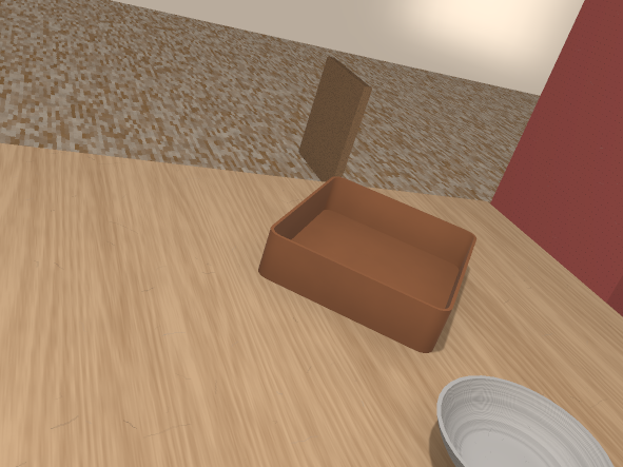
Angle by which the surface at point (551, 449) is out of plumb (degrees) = 50°
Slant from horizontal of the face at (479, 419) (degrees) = 38°
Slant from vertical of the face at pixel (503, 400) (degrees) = 37°
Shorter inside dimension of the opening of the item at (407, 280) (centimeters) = 16.1 centimetres
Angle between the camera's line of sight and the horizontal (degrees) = 26°
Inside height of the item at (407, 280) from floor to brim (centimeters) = 4.1 centimetres
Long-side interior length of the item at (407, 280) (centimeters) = 18.1 centimetres
